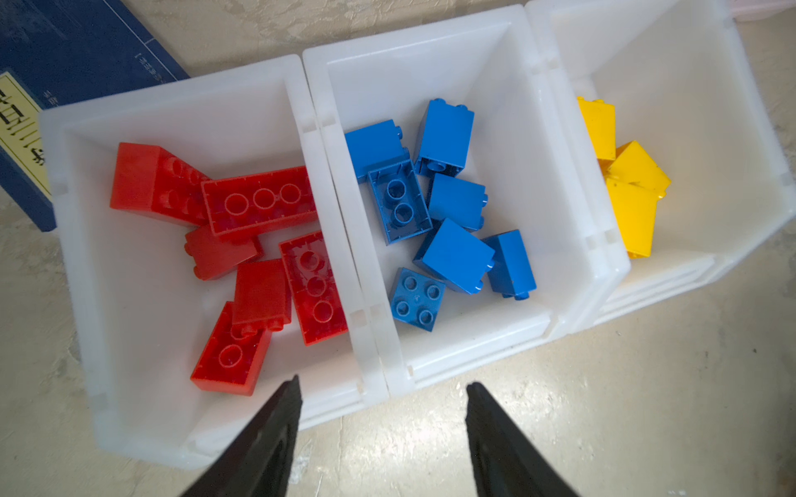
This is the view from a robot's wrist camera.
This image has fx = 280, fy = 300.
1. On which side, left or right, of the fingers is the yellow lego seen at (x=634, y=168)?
Going by the photo, right.
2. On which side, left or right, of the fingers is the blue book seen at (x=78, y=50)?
Going by the photo, left.
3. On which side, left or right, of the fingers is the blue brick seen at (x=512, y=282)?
Going by the photo, right.
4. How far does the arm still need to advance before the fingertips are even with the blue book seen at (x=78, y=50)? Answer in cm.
Close to 16.7 cm.
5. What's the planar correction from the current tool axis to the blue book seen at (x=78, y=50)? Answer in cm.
Go 20.8 cm left and 11.2 cm up.
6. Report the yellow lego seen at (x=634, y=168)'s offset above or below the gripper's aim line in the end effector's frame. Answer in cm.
Move the gripper 4.4 cm up.
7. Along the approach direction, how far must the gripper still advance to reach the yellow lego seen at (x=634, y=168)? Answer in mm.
Estimated 129 mm.
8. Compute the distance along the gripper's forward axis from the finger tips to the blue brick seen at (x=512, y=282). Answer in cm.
Approximately 8.7 cm.
